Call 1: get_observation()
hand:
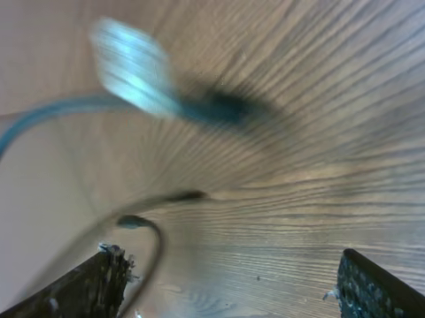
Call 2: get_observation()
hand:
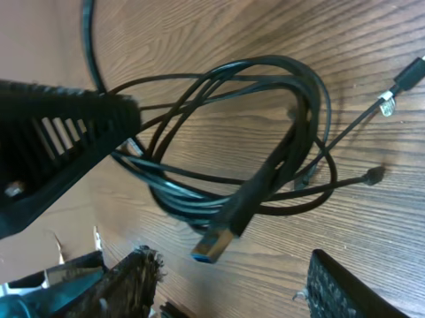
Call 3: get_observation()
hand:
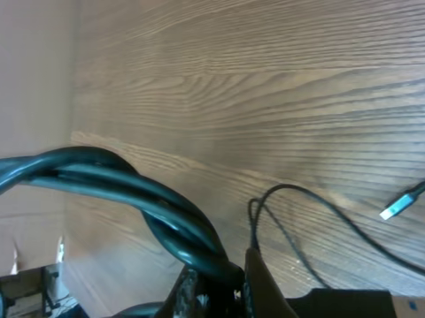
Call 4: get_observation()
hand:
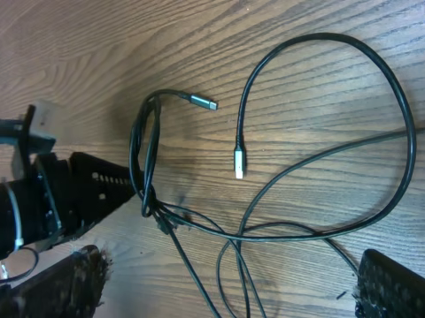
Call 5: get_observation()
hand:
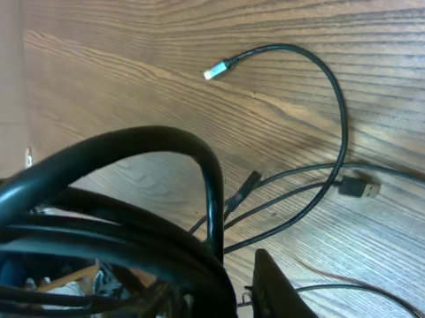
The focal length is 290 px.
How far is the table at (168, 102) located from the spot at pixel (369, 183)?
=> ~26.1cm
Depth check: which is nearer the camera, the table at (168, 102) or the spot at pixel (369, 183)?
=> The spot at pixel (369, 183)
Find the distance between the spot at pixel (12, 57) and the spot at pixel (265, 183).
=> ~72.1cm
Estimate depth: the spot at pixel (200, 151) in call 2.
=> ~41.2cm
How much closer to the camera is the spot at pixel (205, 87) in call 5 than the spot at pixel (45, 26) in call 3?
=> 41.1cm
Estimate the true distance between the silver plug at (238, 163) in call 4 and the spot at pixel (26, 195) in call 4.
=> ~18.5cm
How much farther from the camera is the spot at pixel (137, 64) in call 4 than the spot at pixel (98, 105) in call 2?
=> 20.8cm
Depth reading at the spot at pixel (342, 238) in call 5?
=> ~25.1cm
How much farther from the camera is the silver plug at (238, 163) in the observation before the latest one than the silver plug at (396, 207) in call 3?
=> 5.4cm
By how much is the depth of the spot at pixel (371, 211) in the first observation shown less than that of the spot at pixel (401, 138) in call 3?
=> 3.2cm
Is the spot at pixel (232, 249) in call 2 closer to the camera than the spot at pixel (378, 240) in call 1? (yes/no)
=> No
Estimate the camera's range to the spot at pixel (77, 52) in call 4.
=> ~41.2cm
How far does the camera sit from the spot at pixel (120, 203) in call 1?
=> ~70.2cm
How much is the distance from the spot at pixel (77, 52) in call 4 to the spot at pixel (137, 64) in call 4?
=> ~12.2cm
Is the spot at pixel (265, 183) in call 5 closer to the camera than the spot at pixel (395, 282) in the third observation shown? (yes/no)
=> No
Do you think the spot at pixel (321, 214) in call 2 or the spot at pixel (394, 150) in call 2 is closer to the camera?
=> The spot at pixel (394, 150) in call 2
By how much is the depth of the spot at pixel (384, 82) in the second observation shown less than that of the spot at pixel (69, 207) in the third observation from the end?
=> 59.6cm
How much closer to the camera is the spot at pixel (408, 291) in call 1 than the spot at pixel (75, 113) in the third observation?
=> 71.8cm
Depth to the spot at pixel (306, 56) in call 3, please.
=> ~30.0cm
